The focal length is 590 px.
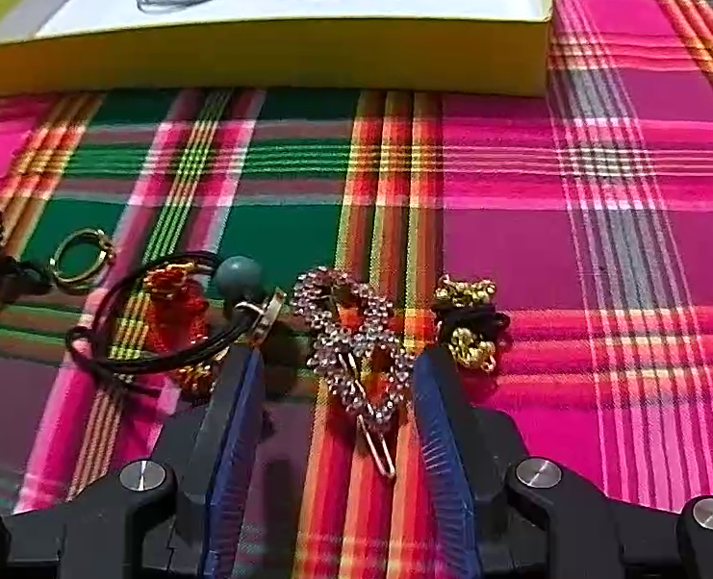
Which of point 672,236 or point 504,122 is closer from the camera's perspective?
point 672,236

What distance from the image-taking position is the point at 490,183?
183 mm

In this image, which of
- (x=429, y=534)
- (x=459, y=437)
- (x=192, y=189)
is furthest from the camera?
(x=192, y=189)

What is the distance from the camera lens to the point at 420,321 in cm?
15.7

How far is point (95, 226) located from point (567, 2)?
228 mm

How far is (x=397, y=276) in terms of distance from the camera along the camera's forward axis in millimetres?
167

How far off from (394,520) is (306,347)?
5.2 cm

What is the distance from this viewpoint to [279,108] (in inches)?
8.44

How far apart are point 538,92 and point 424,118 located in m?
0.044

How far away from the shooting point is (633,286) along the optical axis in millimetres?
155

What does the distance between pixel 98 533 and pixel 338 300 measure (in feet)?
0.324

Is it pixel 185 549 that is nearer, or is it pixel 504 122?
pixel 185 549

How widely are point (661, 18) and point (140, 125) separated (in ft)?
0.781

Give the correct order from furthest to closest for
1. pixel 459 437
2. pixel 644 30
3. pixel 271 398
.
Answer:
pixel 644 30
pixel 271 398
pixel 459 437

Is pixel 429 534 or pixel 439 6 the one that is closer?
pixel 429 534

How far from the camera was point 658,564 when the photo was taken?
0.068 m

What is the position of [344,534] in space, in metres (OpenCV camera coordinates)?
(-0.002, 0.056, 0.127)

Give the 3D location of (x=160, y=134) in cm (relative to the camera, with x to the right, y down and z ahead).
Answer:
(-7.6, -5.9, 21.4)

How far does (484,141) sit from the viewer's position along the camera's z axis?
0.193m

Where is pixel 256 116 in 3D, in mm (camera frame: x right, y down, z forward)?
(-38, -64, 213)

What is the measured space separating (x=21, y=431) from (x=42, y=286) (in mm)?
52

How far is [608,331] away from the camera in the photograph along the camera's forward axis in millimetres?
149

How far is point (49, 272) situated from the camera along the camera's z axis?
0.176m
